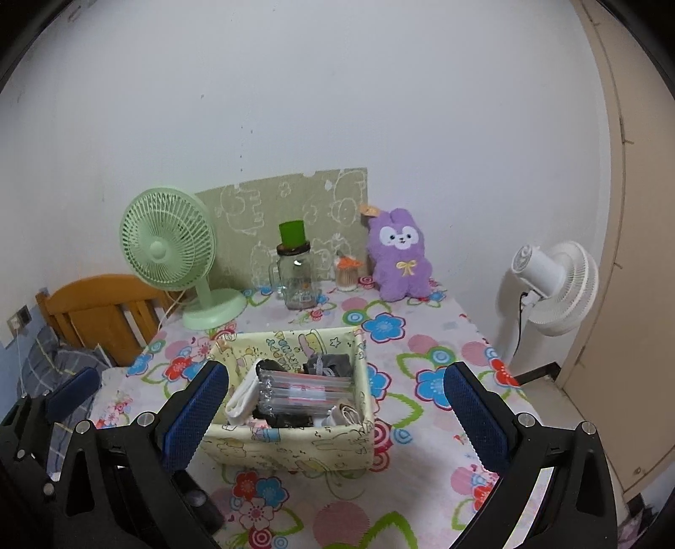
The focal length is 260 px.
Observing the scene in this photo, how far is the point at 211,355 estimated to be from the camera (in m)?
0.296

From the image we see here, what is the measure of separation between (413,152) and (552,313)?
1.856ft

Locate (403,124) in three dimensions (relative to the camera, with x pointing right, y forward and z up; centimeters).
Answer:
(16.5, 52.3, 39.9)

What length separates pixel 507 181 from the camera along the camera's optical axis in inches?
23.14

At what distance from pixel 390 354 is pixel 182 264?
1.322 feet

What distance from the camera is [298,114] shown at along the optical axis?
502 mm

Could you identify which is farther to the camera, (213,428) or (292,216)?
(292,216)

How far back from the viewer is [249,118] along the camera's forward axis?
0.497 metres

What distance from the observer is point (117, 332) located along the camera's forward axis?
69.9cm

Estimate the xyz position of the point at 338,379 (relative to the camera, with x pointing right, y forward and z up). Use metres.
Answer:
(0.003, 0.277, -0.100)

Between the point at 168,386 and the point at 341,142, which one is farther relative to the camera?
the point at 341,142

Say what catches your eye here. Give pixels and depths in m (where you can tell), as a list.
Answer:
- clear zip bag (304, 393)
- yellow cartoon-print fabric basket (287, 448): 0.211 m
- white fan (549, 287): 0.533 m
- purple plush bunny (401, 258): 0.545 m
- grey sock (329, 363): 0.296 m

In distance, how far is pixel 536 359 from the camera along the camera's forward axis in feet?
3.110

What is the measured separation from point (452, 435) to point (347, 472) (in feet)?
0.443

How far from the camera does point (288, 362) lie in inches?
13.51

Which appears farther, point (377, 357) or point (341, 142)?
point (341, 142)

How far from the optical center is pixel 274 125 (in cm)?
51.1

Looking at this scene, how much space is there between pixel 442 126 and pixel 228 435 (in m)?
0.734
